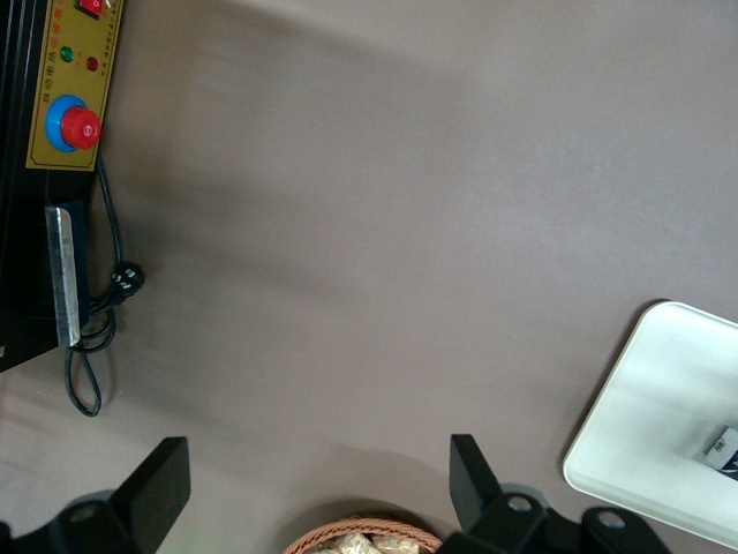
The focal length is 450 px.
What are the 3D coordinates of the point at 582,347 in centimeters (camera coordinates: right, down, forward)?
(24.7, 7.6, 52.3)

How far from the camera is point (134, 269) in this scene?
521 millimetres

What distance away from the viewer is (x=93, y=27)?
1.434 ft

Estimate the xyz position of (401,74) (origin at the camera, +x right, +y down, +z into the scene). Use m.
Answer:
(0.032, -0.224, 0.479)

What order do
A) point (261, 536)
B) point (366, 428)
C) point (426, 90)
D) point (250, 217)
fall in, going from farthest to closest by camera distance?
point (261, 536)
point (366, 428)
point (250, 217)
point (426, 90)

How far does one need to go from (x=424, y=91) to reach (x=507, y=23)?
10.7 cm

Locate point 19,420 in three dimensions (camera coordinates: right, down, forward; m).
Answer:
(-0.478, 0.186, 0.603)

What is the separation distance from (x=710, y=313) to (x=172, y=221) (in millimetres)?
628

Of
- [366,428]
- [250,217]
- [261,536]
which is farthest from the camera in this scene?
[261,536]

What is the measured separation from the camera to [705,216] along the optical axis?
0.488 meters

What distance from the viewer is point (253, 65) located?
48.6 centimetres

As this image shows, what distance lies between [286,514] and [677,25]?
2.379ft

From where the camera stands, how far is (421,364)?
0.541 m

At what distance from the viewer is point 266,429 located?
571 millimetres

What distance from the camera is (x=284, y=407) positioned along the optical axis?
1.849 ft

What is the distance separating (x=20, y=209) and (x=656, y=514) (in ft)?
2.611

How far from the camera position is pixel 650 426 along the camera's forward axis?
1.756 feet

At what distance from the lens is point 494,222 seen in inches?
19.78

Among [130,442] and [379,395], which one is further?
[130,442]

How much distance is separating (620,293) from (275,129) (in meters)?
0.433

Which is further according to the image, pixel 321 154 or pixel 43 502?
pixel 43 502

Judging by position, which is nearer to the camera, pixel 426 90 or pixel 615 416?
pixel 426 90

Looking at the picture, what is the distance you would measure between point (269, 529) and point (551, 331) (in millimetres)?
452
